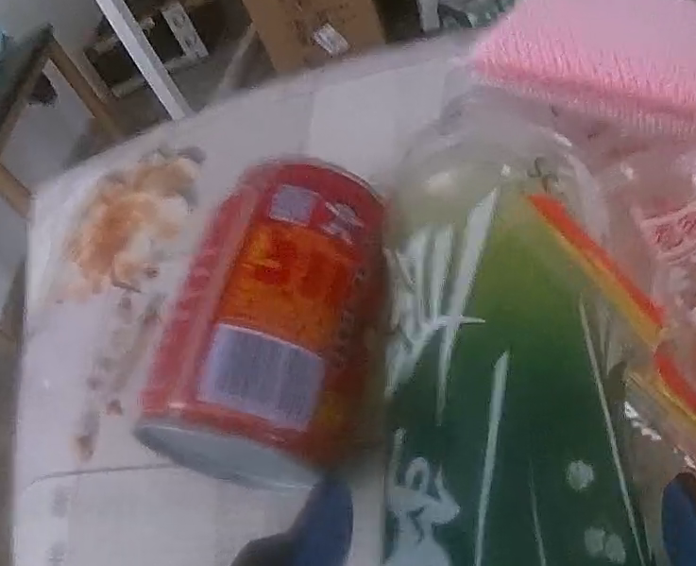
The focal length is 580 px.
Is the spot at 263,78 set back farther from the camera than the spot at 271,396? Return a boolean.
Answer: True
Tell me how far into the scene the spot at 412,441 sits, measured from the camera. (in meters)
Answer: 0.119 m.
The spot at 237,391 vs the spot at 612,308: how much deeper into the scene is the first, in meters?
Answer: 0.027 m.
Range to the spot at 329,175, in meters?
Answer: 0.181 m.
